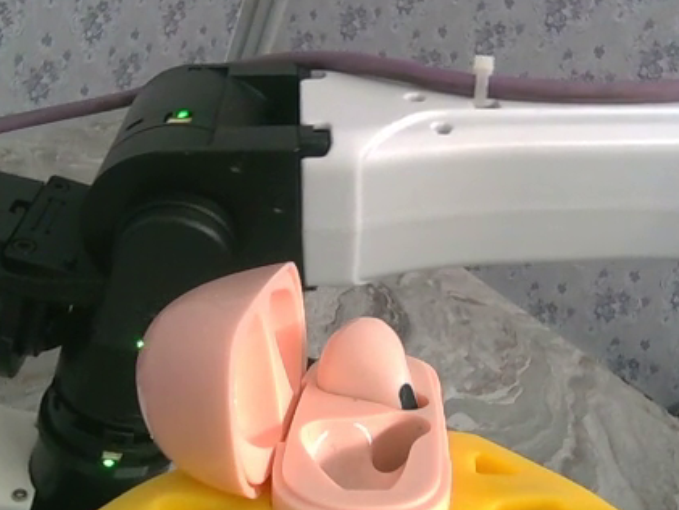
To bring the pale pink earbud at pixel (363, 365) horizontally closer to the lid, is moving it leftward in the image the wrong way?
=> no
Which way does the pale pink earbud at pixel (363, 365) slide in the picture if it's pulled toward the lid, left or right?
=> left
